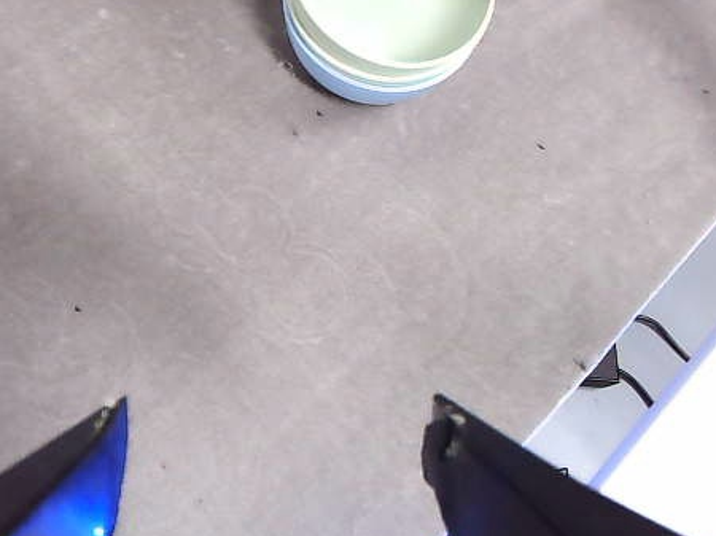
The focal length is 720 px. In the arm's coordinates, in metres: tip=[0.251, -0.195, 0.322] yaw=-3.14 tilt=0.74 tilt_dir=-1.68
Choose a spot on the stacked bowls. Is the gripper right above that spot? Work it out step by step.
Stacked bowls: at (373, 3)
Where the gripper would land: (227, 517)
Error right in the picture ≈ 0.094 m
Error up in the picture ≈ 0.344 m
Picture right, in the arm's axes = (cos(yaw), sin(yaw)) = (cos(-3.14), sin(-3.14)) = (-1.000, -0.002)
Picture up, in the arm's axes = (-sin(yaw), cos(yaw)) = (0.002, -1.000)
Move = error right × picture right + error up × picture up = 0.094 × (-1.000, -0.002) + 0.344 × (0.002, -1.000) = (-0.093, -0.344) m
Target = tip + move = (0.251, -0.195) + (-0.093, -0.344) = (0.158, -0.539) m
Length of the move = √((-0.093)² + (-0.344)²) = 0.356 m
Lined up (within 0.02 m)? 0.356 ≥ 0.02, so no
